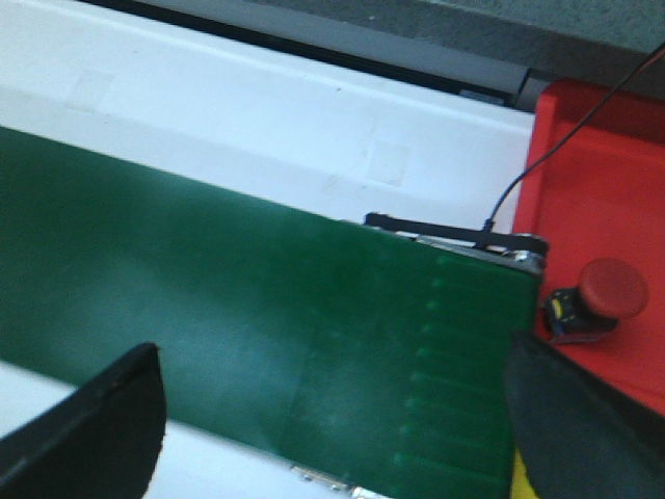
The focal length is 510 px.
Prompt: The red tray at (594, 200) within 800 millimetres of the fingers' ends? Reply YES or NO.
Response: YES

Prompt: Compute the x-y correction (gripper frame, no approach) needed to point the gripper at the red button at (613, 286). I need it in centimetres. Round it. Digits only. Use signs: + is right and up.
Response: [16, -6]

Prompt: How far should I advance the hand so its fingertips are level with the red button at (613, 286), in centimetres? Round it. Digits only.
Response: 17

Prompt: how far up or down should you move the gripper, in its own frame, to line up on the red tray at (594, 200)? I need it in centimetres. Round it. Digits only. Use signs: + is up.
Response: -4

